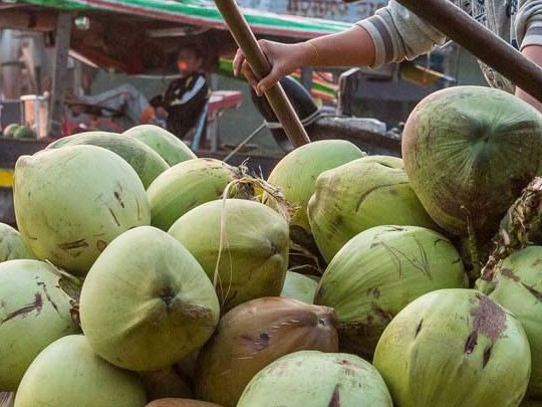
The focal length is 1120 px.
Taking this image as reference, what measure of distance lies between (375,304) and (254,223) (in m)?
0.22

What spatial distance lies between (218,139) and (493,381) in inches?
586

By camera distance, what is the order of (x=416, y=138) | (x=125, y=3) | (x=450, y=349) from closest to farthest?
1. (x=450, y=349)
2. (x=416, y=138)
3. (x=125, y=3)

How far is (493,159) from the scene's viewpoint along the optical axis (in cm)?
171

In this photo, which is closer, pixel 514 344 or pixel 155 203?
pixel 514 344

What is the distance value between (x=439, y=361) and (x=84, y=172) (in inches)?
25.7

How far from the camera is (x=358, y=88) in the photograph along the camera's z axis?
14.3 m

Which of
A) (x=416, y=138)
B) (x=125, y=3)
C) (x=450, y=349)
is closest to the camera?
(x=450, y=349)

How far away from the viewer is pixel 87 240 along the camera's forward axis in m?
1.78

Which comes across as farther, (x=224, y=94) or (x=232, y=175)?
(x=224, y=94)

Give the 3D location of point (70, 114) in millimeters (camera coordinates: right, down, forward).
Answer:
(-2008, -895, 11166)

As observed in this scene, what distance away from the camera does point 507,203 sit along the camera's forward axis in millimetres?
1768

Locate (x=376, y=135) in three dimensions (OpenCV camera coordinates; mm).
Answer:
(664, -431, 7066)

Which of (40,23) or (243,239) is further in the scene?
(40,23)

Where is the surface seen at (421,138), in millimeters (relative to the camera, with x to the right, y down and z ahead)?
(234, -103, 1761)

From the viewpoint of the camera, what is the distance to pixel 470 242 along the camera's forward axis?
1819 mm

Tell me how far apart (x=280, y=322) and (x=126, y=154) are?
2.07ft

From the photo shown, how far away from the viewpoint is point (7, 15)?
11234mm

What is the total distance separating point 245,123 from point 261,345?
16.0 meters

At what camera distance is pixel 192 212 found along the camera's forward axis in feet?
5.78

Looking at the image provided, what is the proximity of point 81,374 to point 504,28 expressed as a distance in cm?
131

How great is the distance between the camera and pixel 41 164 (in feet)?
6.01

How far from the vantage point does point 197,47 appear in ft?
38.3
